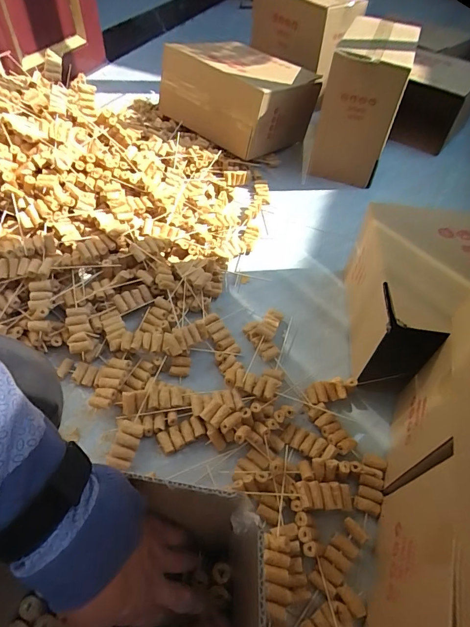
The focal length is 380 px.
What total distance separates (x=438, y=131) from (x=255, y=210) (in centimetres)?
76.0

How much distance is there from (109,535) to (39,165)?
75.6cm

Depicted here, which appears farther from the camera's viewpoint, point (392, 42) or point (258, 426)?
point (392, 42)

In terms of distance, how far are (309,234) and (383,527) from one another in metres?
0.684

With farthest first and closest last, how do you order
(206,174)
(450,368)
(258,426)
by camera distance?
(206,174), (258,426), (450,368)

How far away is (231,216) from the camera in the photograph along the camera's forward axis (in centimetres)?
98.0

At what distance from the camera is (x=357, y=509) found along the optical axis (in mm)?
582

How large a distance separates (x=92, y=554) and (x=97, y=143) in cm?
89.0

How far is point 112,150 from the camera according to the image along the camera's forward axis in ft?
3.062

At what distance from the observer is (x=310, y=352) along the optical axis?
0.781 meters

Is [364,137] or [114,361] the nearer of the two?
[114,361]

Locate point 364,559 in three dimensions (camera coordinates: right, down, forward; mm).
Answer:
(185, 353, 550)

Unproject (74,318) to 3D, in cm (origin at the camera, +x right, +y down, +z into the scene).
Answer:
(-29.7, 1.0, 71.0)

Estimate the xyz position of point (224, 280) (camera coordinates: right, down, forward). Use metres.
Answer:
(-0.023, -0.074, 0.852)

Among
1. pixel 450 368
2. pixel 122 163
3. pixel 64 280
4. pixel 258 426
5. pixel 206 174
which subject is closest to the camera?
pixel 450 368

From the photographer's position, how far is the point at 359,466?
23.99 inches

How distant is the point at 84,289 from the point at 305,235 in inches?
22.09

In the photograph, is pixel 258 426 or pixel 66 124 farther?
pixel 66 124

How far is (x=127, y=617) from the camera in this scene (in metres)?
0.294

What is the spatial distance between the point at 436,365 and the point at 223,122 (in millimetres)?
962

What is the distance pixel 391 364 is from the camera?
703mm

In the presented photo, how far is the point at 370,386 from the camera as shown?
0.724m

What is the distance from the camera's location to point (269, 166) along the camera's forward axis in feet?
3.944
